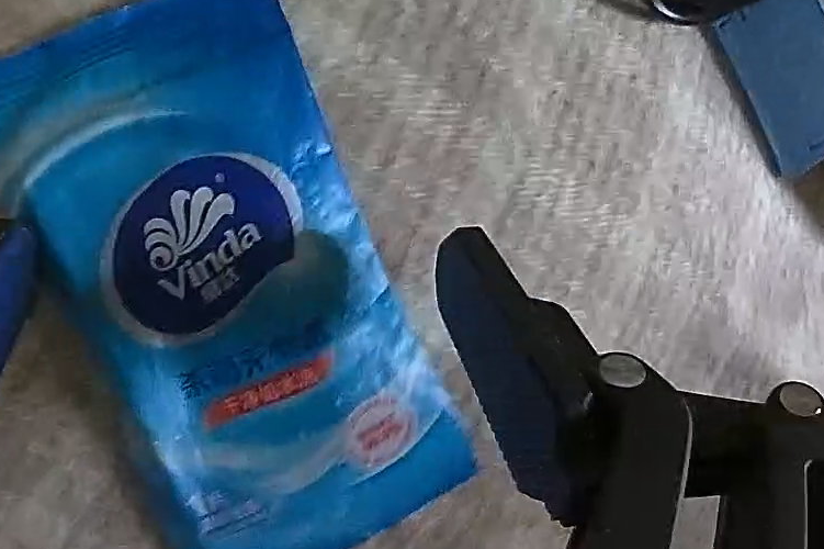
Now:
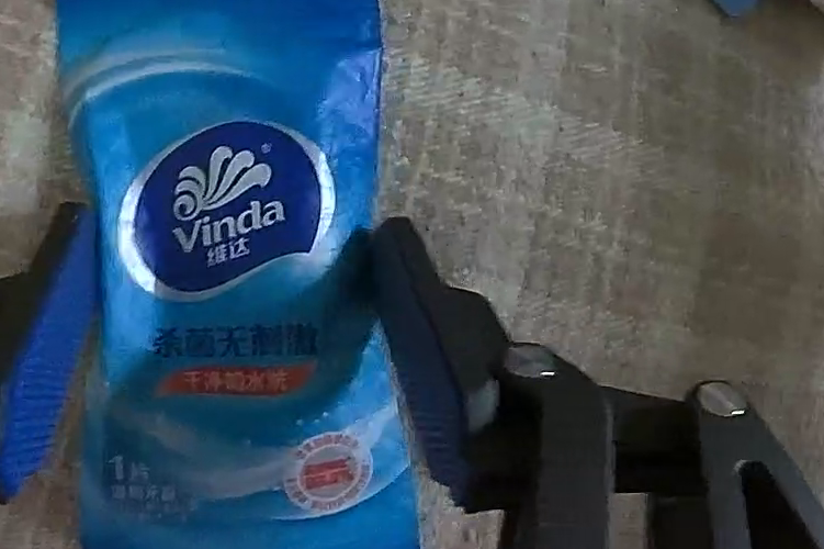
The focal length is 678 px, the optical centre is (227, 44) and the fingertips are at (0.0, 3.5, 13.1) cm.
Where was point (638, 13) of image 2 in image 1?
[725, 163]
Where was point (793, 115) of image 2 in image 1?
[805, 264]
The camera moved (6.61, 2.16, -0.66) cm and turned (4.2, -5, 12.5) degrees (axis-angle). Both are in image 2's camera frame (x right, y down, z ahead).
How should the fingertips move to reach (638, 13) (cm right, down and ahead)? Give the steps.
Match in image 1: (725, 163)
Lens distortion: too large to triangulate
Estimated depth: about 16.1 cm
Right of the camera: about 11.2 cm
Down from the camera: about -0.8 cm
Offset = (right, down, depth) - fingertips = (11.2, -0.8, 16.1) - (0.0, 3.5, 13.1) = (11.2, -4.3, 3.0) cm
Between the fingers? no
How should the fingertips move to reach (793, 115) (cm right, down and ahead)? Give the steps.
Match in image 1: (805, 264)
Lens distortion: too large to triangulate
Estimated depth: about 15.3 cm
Right of the camera: about 17.4 cm
Down from the camera: about 2.2 cm
Offset = (right, down, depth) - fingertips = (17.4, 2.2, 15.3) - (0.0, 3.5, 13.1) = (17.4, -1.3, 2.2) cm
Between the fingers? no
